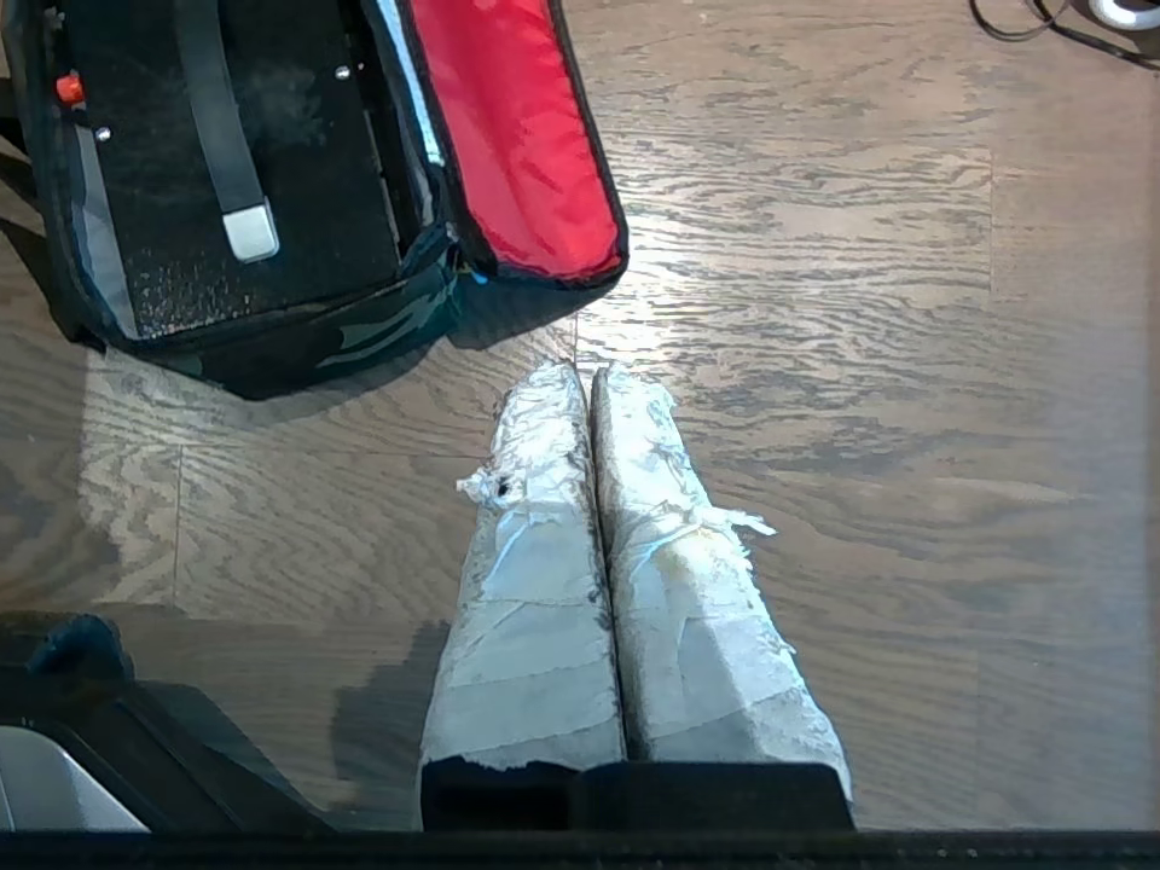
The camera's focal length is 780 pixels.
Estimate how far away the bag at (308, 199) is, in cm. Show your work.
Physical size ≈ 37.6 cm
Edge pixels: (36, 199), (618, 199)
Apparent size = 618 - 36 = 582 px
Distance = focal length · physical size / apparent size = 780 · 37.6 / 582 = 50.4 cm
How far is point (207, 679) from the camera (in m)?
0.572
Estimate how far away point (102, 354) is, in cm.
58.3
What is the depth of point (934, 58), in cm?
58.5
